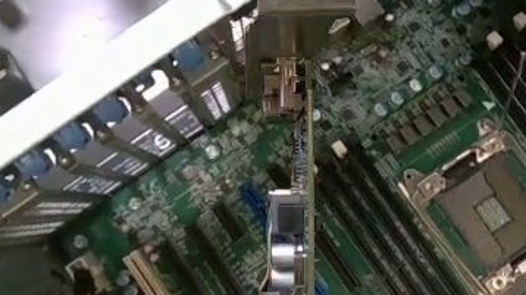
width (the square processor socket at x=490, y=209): 1.9 in.
